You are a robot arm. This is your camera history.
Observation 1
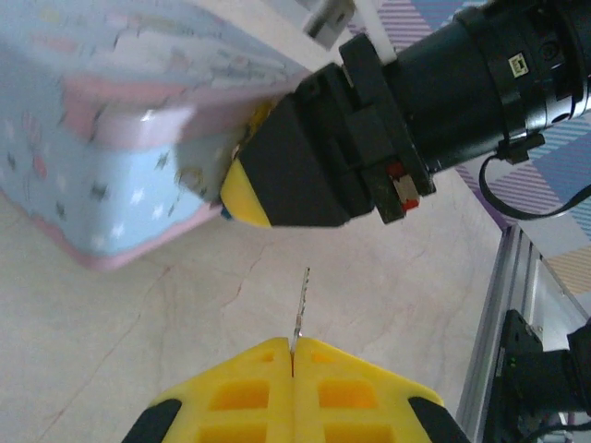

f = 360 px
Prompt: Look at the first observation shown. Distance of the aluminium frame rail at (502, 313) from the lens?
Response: 47.8 cm

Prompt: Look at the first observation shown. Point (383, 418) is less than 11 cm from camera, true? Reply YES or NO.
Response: YES

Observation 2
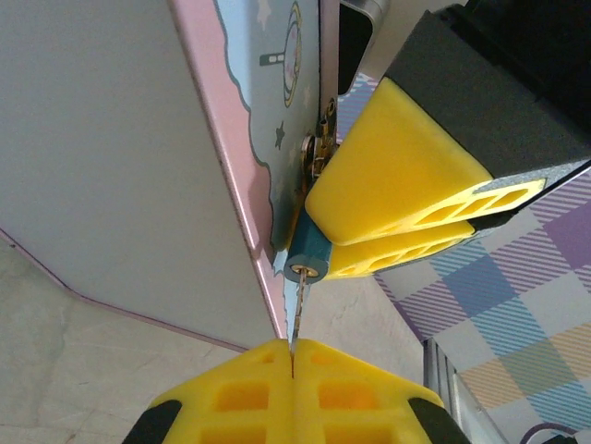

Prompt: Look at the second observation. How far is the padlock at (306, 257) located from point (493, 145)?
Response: 5.1 cm

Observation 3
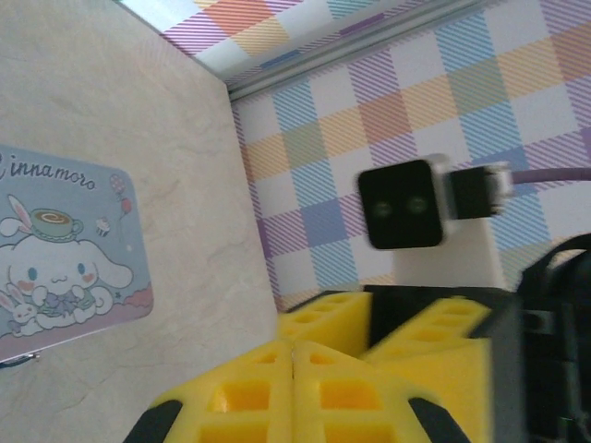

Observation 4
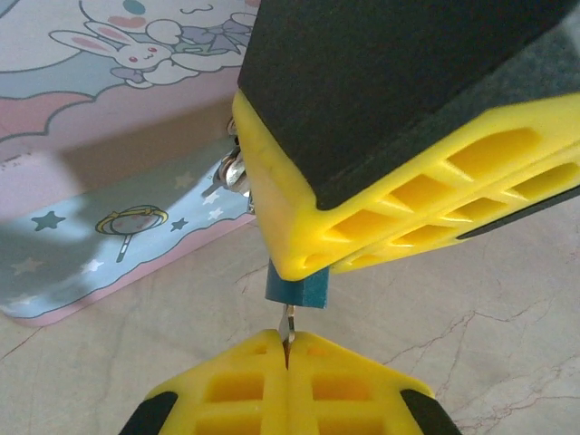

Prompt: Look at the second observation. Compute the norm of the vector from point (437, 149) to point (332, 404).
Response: 5.9 cm

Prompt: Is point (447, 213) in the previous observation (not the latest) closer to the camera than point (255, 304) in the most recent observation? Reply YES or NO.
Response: NO

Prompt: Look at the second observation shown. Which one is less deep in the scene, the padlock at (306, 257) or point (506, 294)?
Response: the padlock at (306, 257)

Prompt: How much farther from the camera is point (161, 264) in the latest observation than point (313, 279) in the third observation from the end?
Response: 3.9 cm

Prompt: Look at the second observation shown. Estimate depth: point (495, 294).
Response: 61.4 cm

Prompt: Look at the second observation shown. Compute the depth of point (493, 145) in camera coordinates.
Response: 8.3 cm

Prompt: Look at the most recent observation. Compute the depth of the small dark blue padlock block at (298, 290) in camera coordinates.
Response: 8.1 cm

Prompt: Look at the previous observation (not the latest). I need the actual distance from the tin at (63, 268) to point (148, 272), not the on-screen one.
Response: 8.0 cm

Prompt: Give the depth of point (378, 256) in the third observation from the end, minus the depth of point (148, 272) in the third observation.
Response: -21.3 cm

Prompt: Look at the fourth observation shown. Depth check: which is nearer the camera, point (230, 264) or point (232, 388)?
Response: point (232, 388)

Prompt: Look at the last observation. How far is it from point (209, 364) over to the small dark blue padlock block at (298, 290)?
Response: 2.5 cm

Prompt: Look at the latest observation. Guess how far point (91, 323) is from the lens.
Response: 12.0 cm

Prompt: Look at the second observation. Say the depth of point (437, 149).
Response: 8.1 cm

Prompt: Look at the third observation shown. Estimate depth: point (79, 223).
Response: 26.1 cm

